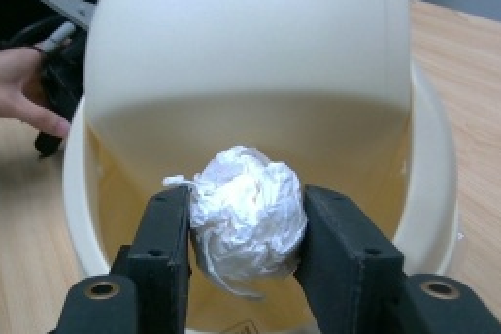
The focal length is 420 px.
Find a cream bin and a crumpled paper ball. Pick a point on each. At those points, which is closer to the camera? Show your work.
Cream bin: pixel (430, 202), depth ~ 10.8 cm
Crumpled paper ball: pixel (247, 216), depth ~ 8.8 cm
Depths: 8.8 < 10.8
Closer: crumpled paper ball
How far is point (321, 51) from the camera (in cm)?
10.2
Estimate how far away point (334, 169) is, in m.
0.109
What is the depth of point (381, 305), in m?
0.072
